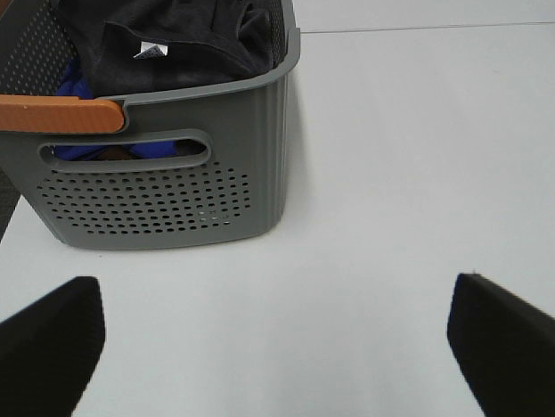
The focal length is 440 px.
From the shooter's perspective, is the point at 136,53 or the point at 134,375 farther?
the point at 136,53

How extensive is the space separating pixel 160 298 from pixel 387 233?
22.6cm

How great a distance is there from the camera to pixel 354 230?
44.5cm

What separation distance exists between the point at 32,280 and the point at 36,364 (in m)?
0.372

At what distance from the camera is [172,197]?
0.364 m

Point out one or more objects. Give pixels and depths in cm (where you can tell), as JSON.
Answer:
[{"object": "dark charcoal towel", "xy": [173, 36]}, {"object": "orange handle", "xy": [56, 113], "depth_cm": 27.6}, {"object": "grey perforated basket", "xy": [164, 197], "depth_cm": 36.3}]

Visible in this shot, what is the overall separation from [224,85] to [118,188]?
13.0 centimetres

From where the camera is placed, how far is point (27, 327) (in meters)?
0.089

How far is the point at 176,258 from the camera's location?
16.78 inches

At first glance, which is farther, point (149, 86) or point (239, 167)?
point (149, 86)

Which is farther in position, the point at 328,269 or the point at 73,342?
the point at 328,269

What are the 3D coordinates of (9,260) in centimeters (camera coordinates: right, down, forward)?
(-25.7, 5.0, 42.8)

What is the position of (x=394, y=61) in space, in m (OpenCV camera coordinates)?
(0.170, -0.214, 0.638)

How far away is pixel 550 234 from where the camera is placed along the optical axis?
43.9 centimetres

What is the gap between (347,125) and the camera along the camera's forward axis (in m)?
0.548

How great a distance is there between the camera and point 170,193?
359 mm

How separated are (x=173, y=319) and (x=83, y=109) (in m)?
0.198

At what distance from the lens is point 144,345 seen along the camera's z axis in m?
0.374
